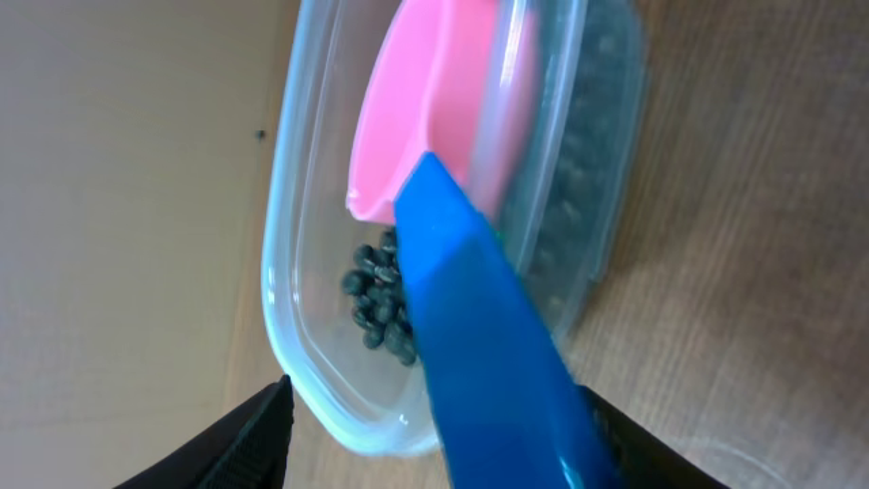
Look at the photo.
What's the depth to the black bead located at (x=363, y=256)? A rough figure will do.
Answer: Roughly 181 millimetres.
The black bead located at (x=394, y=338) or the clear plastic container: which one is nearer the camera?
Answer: It looks like the clear plastic container is nearer.
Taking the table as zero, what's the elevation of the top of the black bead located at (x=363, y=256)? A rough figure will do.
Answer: Its top is 43 millimetres up.
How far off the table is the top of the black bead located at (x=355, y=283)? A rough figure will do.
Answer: It reaches 47 millimetres.
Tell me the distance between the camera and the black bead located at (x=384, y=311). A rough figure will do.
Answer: Its depth is about 157 millimetres.
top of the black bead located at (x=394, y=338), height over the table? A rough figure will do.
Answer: It reaches 46 millimetres.
